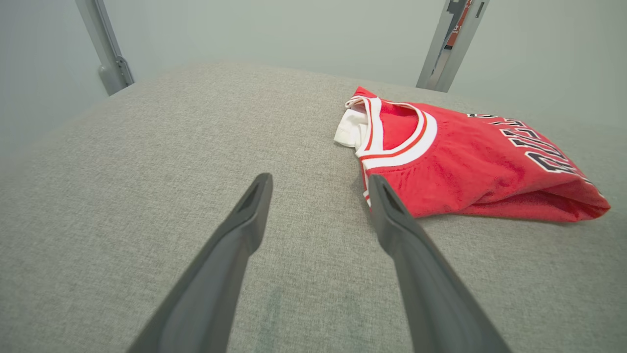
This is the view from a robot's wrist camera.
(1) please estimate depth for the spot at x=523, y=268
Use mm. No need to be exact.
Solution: 171 mm
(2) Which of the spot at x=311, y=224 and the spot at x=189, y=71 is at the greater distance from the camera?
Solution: the spot at x=189, y=71
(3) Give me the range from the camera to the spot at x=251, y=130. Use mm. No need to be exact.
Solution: 266 mm
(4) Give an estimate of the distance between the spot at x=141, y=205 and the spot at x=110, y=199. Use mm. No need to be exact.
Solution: 29 mm
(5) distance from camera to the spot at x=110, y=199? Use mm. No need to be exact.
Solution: 189 mm
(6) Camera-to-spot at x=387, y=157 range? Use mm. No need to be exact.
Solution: 193 mm
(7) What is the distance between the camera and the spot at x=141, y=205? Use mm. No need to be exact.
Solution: 187 mm
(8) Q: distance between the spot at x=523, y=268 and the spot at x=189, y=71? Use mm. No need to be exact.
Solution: 490 mm
